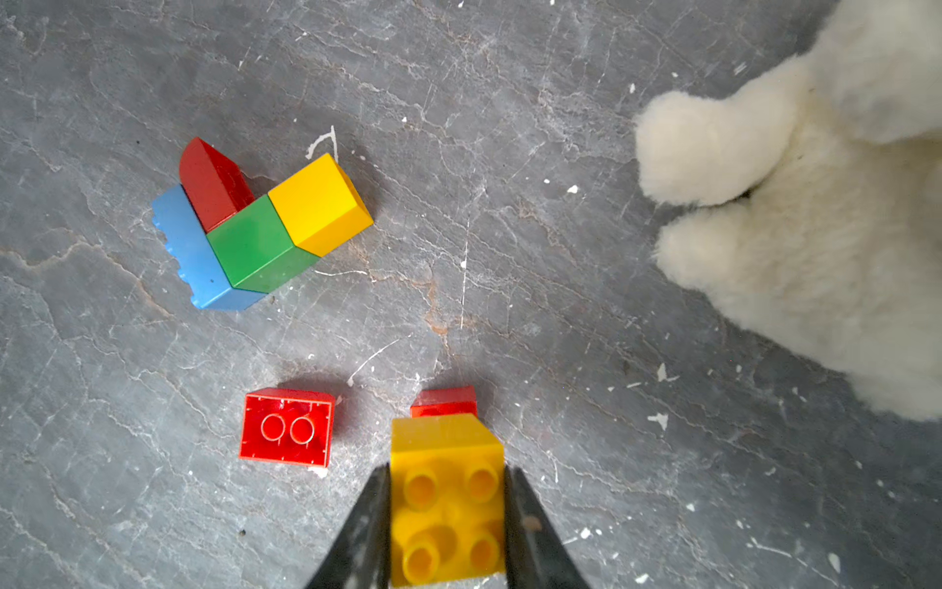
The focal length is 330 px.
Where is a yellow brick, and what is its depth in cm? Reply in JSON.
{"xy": [319, 205], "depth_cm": 17.1}
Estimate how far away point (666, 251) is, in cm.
17.7
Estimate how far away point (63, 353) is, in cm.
20.6
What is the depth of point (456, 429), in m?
0.104
